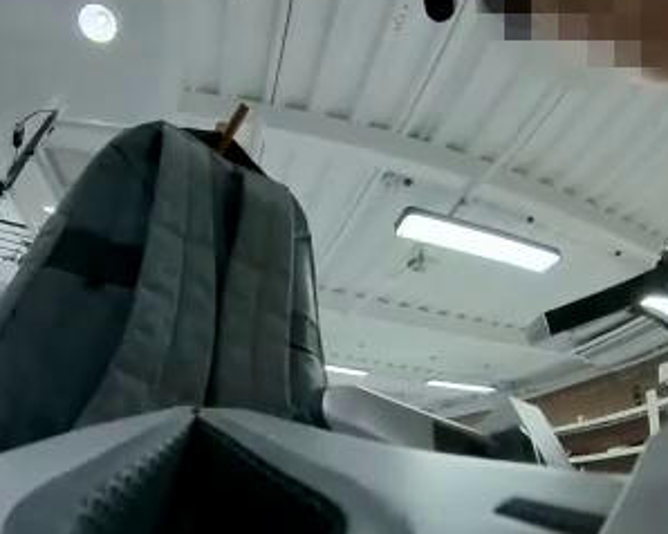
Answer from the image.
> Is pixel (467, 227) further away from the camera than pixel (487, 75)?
yes
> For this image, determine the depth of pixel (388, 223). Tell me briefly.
Measured from the camera, pixel (388, 223) is 2.49 metres away.
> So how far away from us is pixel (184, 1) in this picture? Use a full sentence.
The distance from the camera to pixel (184, 1) comes out to 1.15 metres.
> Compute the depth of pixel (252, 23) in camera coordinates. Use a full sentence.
From the viewpoint of this photo, pixel (252, 23) is 1.30 metres away.
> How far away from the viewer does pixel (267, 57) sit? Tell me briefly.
Pixel (267, 57) lies at roughly 1.46 metres from the camera.
